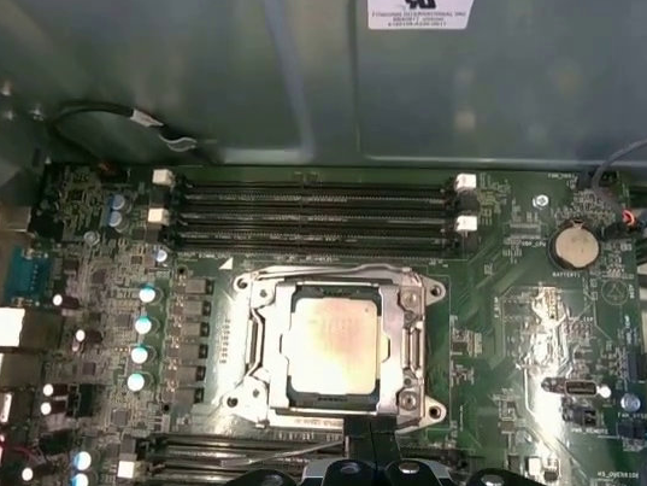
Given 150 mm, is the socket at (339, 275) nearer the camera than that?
No.
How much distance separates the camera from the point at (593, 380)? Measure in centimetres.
21.1 cm from the camera.
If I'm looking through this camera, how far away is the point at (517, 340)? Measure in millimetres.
About 219 mm.
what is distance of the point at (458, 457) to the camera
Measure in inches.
About 8.1 in from the camera.
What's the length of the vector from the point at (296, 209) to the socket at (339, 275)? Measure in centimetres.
roughly 4.0 cm
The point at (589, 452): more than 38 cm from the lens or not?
No.
